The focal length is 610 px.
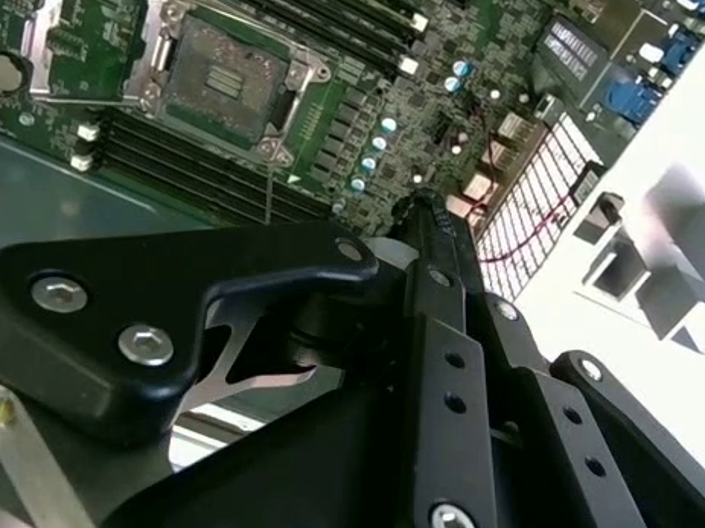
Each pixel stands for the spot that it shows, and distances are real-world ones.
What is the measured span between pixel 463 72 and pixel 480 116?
26mm

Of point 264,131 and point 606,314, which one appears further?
point 606,314

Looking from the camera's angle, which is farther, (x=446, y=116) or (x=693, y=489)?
(x=446, y=116)

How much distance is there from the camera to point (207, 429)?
271 millimetres

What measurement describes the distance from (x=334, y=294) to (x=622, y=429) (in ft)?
0.187

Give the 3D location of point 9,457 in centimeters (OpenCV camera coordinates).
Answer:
(-4.4, 2.5, 7.9)

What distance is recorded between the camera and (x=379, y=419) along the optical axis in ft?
0.281

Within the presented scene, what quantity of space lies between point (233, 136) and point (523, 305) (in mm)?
210

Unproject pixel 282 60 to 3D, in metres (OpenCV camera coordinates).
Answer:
(-0.038, -0.111, 0.332)

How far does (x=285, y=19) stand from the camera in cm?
32.2

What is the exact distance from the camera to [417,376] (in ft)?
0.281

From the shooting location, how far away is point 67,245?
87 millimetres

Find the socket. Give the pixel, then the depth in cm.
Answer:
(224,67), 33.7 cm

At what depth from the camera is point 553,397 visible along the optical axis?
95mm

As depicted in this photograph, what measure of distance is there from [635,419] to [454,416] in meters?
0.045

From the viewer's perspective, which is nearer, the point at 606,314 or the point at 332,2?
the point at 332,2

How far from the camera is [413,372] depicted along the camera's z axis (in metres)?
0.087

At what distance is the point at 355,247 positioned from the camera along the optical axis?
119 millimetres
